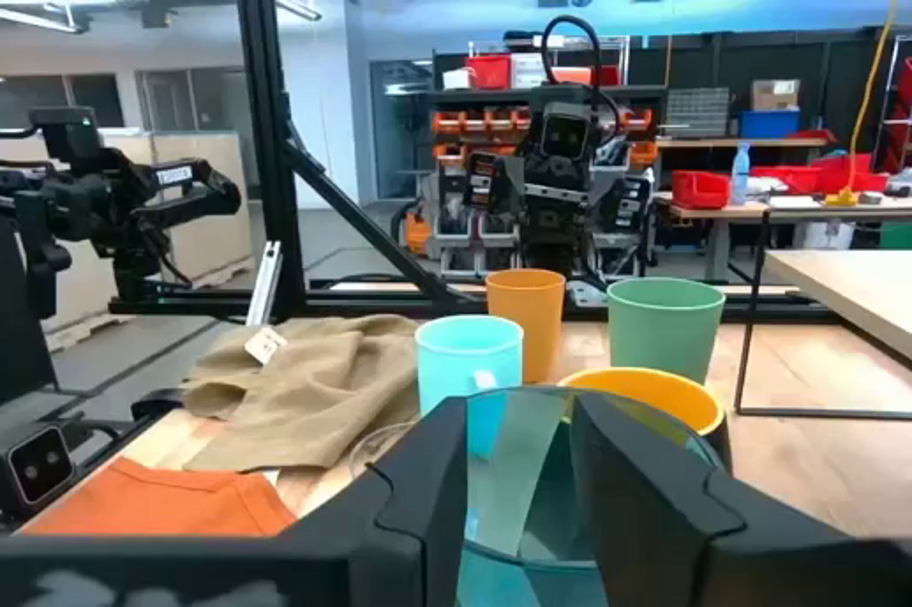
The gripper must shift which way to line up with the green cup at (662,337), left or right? right
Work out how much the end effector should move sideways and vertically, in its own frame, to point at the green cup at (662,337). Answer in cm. right 13.0 centimeters, down 9.6 centimeters
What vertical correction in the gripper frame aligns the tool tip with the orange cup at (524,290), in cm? down 10.4 centimeters
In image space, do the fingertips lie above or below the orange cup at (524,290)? below
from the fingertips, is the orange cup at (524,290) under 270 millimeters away no
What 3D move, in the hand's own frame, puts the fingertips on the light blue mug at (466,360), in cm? left 0.8 centimeters, down 11.8 centimeters, forward 28.2 centimeters
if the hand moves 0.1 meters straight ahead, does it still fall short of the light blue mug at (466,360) yes
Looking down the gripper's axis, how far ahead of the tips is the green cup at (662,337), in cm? 27.4 centimeters
